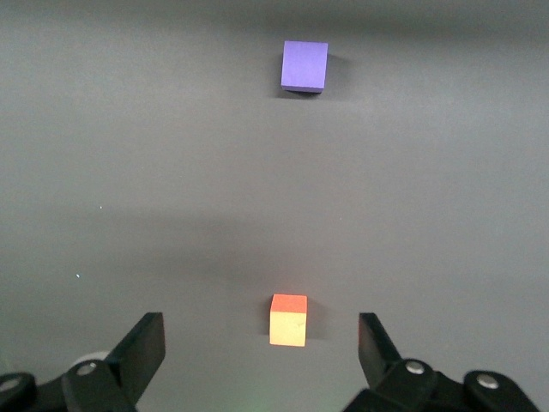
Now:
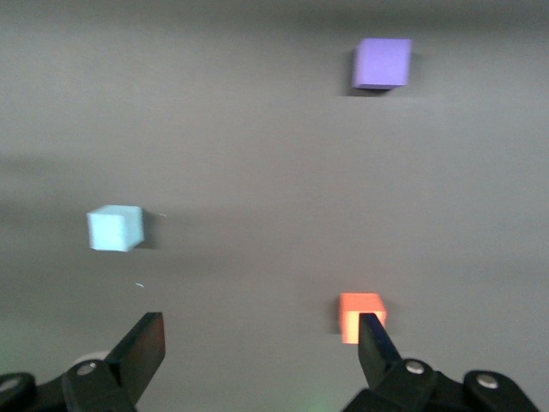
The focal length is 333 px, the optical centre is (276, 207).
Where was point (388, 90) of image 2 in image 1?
[315, 93]
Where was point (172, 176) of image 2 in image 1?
[110, 169]
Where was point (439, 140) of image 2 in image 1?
[367, 144]
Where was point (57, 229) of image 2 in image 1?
[0, 216]
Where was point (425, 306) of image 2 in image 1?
[355, 311]
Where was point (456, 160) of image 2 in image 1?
[384, 165]
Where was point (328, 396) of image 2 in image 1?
[260, 398]
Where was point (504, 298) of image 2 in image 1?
[434, 307]
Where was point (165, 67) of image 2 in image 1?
[103, 63]
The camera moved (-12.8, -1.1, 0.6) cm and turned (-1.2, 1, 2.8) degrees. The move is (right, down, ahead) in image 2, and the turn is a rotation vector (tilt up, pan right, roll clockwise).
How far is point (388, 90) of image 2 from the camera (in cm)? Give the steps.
Same point in image 1: (315, 93)
Lens distortion: small
Corrected for the turn = (315, 93) rotated by (1.2, -1, -2.8) degrees = (304, 84)
Shift in x = 304 − 388 = -84 px
Pixels from centre = 304 − 276 = 28 px
Depth = (focal length × move right − pixels from centre × move ahead) ÷ shift = (333 × (-12.8) − 28 × 0.6) ÷ (-84) = (-4262.4 − 16.8) ÷ (-84) = -4279.2 ÷ (-84) = 50.9 cm
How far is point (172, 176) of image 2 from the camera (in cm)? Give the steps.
Same point in image 1: (110, 169)
Lens distortion: small
Corrected for the turn = (110, 169) rotated by (1.2, -1, -2.8) degrees = (100, 170)
Shift in x = 100 − 172 = -72 px
Pixels from centre = 100 − 276 = -176 px
Depth = (focal length × move right − pixels from centre × move ahead) ÷ shift = (333 × (-12.8) − (-176) × 0.6) ÷ (-72) = (-4262.4 − (-105.6)) ÷ (-72) = -4156.8 ÷ (-72) = 57.7 cm
